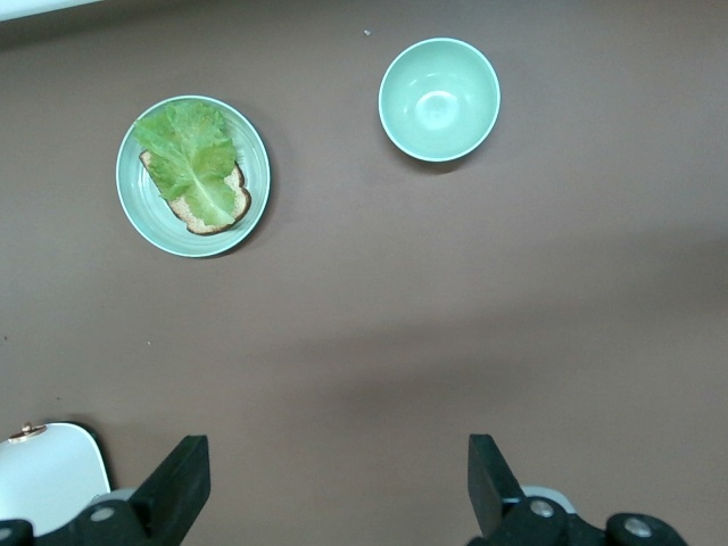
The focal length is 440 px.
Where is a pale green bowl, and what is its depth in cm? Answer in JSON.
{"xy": [440, 90], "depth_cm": 52.6}
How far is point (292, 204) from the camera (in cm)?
56.8
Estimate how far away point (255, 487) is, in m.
0.608
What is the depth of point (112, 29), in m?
0.566
